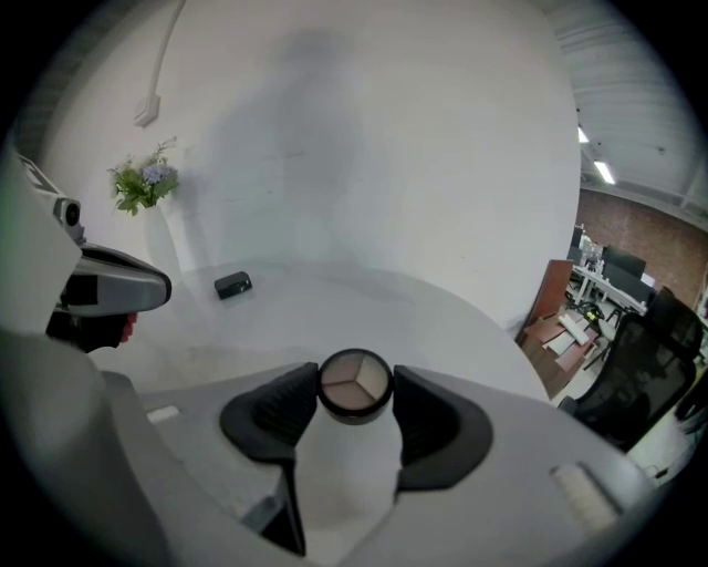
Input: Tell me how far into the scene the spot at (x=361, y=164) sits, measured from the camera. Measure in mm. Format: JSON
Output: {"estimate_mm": 359}
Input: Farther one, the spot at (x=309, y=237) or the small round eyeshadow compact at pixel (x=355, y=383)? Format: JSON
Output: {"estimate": "spot at (x=309, y=237)"}
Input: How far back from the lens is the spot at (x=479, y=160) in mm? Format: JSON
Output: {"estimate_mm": 366}
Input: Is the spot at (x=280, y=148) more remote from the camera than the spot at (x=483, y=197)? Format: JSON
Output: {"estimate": false}
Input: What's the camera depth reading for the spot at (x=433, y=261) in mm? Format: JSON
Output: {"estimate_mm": 497}
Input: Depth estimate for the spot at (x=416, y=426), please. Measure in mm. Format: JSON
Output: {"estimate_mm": 67}
